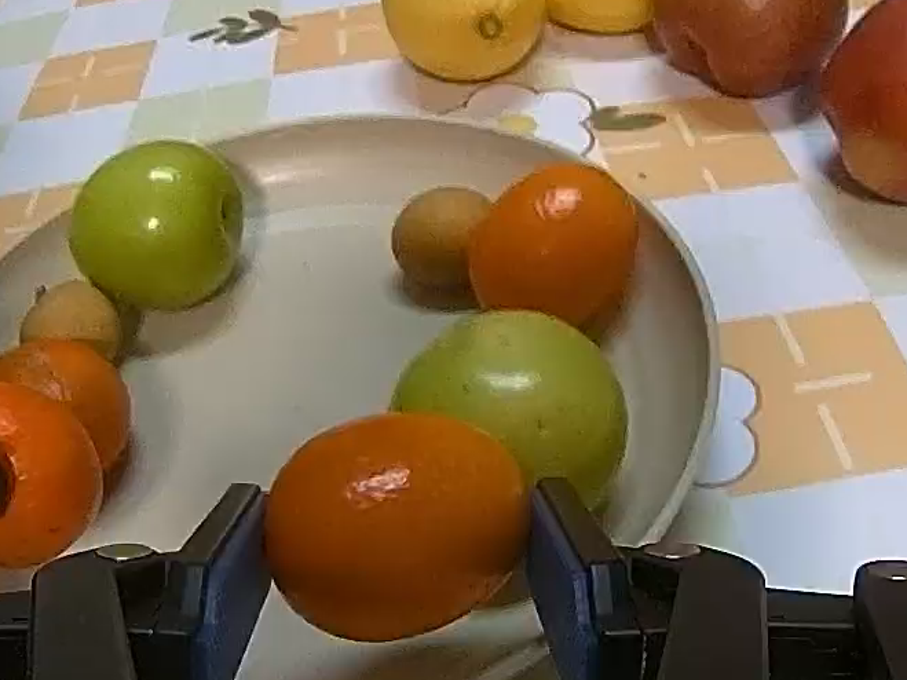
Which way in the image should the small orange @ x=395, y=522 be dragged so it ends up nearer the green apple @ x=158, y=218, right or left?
left

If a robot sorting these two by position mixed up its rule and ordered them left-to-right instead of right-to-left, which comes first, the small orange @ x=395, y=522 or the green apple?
the green apple

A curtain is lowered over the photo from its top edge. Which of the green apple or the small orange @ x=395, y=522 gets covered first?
the green apple

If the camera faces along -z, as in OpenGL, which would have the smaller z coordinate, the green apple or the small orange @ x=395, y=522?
the green apple

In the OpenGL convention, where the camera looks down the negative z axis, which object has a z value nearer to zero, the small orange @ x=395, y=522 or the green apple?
the small orange

